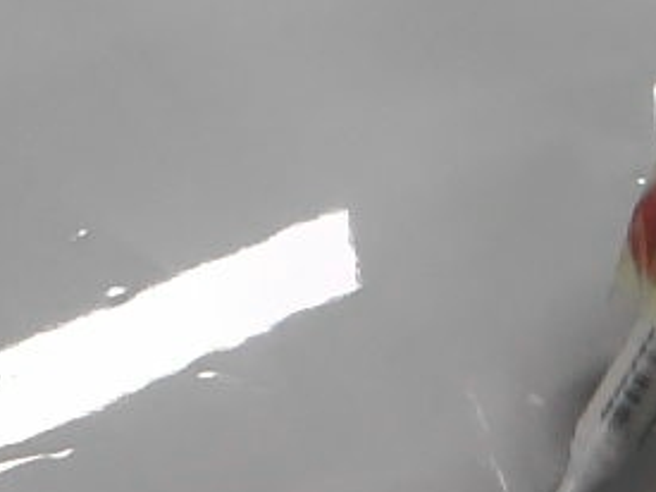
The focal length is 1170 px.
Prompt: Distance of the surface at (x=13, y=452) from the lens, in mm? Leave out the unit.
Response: 259

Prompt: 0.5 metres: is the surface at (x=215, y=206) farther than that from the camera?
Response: No.

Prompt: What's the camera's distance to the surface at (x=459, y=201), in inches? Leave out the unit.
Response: 12.7

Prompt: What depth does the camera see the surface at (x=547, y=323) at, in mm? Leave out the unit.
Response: 312

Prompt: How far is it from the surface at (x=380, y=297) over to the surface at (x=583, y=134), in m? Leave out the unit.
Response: 0.089

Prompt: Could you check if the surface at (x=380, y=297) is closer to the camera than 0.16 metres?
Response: No.

